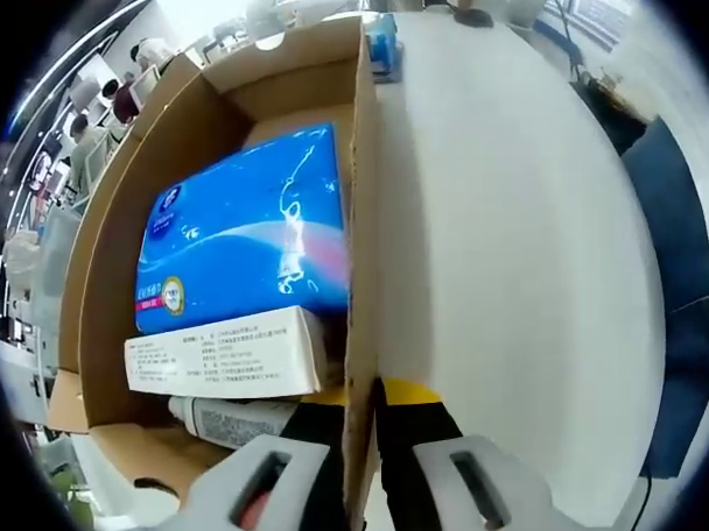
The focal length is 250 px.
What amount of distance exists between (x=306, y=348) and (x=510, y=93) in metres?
0.302

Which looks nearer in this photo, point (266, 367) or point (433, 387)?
point (266, 367)

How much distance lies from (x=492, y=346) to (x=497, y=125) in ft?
0.607

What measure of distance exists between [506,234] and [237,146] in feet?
0.803

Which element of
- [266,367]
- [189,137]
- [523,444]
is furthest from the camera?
[189,137]

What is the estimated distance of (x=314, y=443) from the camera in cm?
5.8

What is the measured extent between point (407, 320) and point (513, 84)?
11.72 inches

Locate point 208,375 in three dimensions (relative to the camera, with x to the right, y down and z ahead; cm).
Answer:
(-5.4, 4.0, 7.2)

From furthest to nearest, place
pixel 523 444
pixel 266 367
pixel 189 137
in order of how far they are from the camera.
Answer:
pixel 189 137 → pixel 523 444 → pixel 266 367

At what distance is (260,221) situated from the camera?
9.4cm

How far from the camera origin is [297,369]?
0.068 metres

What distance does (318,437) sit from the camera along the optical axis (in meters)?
0.061

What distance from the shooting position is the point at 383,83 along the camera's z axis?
0.209 m

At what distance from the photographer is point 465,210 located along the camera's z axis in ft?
0.478

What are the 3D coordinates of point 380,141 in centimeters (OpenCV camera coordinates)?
(2.0, -9.9, 17.8)

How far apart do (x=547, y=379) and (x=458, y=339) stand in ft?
0.218

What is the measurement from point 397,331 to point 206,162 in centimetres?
20.3

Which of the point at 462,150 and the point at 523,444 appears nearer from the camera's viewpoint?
the point at 523,444

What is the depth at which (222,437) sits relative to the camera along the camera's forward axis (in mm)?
93

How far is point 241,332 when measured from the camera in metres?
0.075

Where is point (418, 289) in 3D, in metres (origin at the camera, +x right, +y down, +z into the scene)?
(0.036, 0.013, 0.136)

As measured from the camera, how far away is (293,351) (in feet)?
0.229

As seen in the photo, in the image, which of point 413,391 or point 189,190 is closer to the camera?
point 413,391
